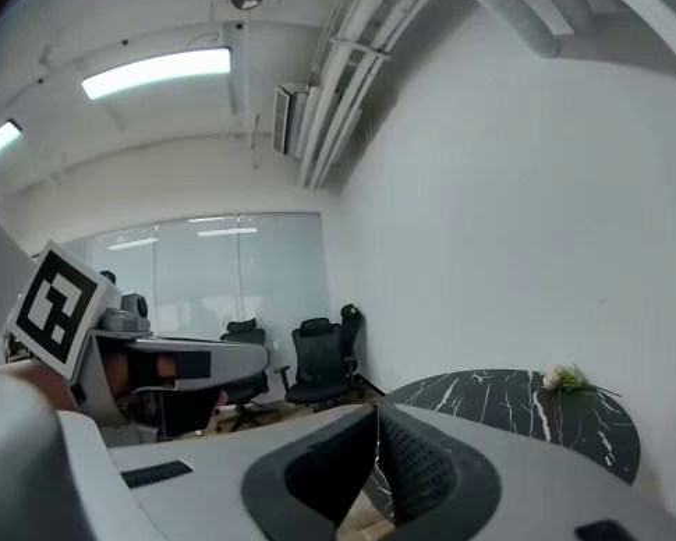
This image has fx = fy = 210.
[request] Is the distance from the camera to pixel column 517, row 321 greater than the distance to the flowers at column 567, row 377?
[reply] yes
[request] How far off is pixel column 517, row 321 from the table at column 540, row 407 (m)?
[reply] 0.43
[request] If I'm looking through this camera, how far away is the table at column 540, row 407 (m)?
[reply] 0.37
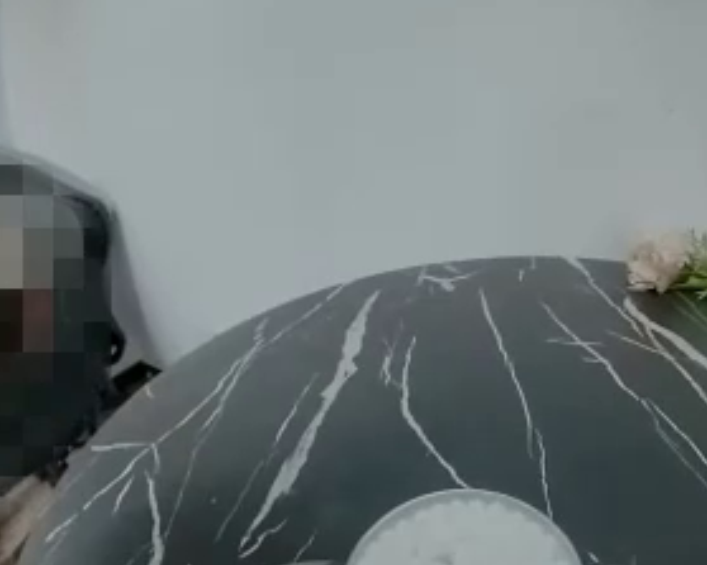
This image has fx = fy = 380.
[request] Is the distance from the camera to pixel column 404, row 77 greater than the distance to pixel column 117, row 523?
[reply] yes
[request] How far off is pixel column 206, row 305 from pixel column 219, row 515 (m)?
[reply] 1.41
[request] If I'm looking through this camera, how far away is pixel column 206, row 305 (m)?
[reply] 1.54
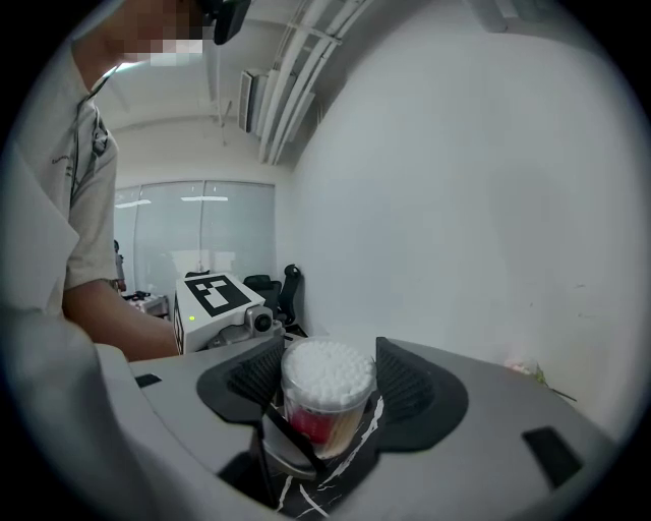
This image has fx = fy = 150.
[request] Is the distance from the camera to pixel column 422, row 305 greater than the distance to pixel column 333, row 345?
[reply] yes
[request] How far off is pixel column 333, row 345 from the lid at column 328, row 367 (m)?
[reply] 0.02
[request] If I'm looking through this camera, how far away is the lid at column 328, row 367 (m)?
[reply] 0.08
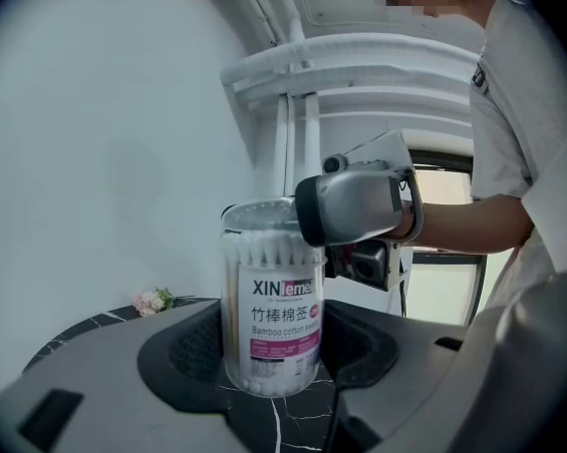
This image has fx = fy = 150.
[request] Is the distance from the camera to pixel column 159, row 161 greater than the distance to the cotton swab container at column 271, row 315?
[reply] yes
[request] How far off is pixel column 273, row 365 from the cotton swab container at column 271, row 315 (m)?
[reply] 0.03
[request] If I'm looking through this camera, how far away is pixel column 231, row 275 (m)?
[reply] 0.07
